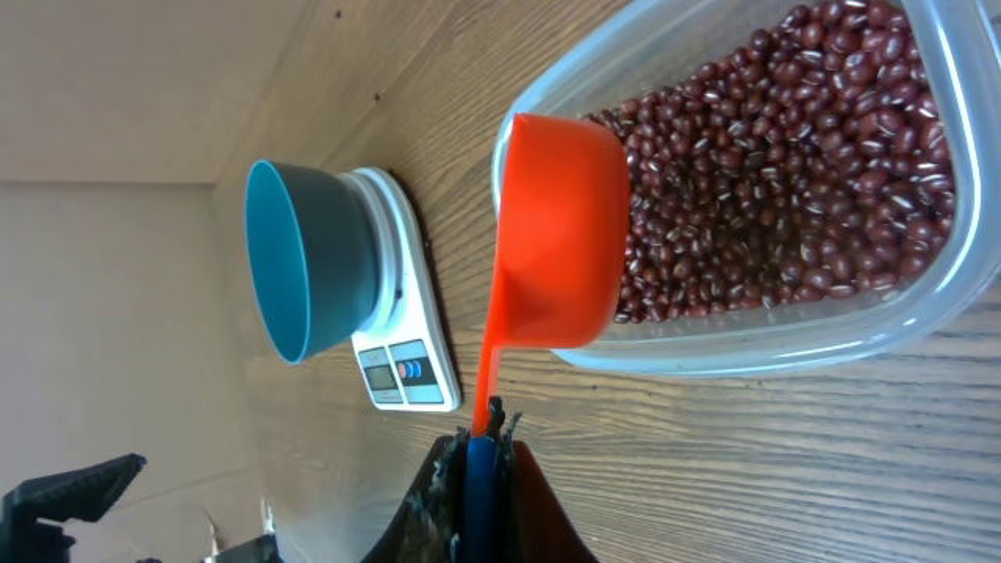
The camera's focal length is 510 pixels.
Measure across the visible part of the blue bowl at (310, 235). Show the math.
Actual span ≈ 13.9 cm
Edge pixels: (298, 166), (328, 347)
Span in pixels = √((328 − 298)² + (347 − 166)²) = 183 px
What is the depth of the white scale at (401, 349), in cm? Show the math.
Actual span ≈ 21.4 cm
Edge pixels: (357, 169), (416, 410)
Span in pixels = √((416 − 357)² + (410 − 169)²) = 248 px
Depth = focal length × actual span / span in pixels = 510 × 21.4 / 248 = 44.0 cm
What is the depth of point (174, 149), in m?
0.867
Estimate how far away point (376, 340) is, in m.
0.471
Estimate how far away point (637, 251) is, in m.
0.210
